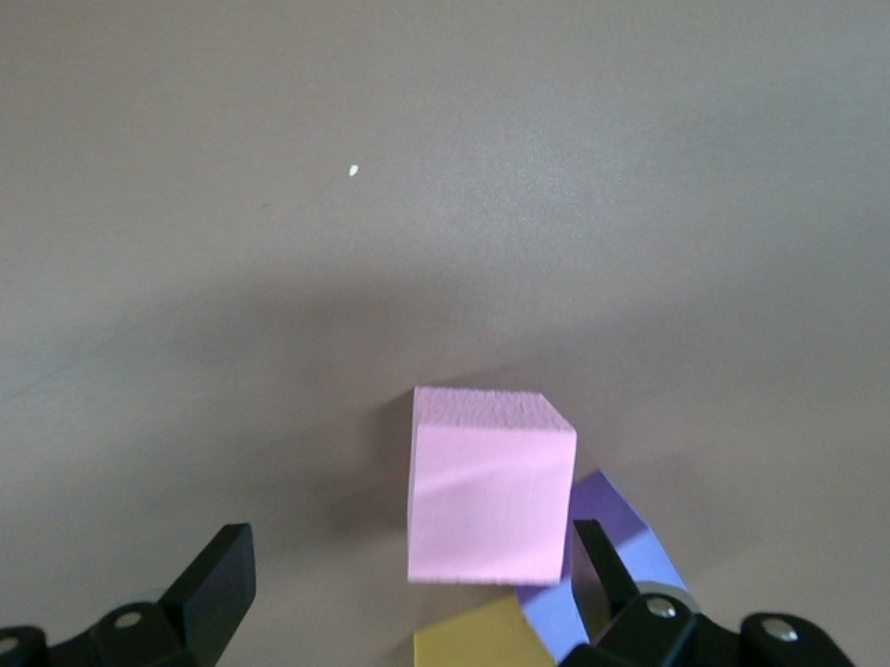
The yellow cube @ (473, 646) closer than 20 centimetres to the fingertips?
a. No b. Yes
b. Yes
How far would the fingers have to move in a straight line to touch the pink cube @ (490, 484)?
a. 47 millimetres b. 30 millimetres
a. 47 millimetres
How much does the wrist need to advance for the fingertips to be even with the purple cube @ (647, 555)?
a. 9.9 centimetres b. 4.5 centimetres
b. 4.5 centimetres
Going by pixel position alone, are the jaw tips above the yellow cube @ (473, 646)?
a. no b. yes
b. yes
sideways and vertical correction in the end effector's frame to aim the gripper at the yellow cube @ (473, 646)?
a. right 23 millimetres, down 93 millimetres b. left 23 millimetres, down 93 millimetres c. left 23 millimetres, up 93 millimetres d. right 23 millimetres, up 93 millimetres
a. right 23 millimetres, down 93 millimetres
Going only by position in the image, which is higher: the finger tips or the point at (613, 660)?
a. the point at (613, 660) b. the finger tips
b. the finger tips
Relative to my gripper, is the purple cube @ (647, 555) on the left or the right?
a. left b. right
b. right
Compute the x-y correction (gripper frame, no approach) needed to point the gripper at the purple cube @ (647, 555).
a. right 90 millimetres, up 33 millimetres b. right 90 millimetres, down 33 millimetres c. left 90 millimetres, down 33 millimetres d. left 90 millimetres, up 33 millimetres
b. right 90 millimetres, down 33 millimetres
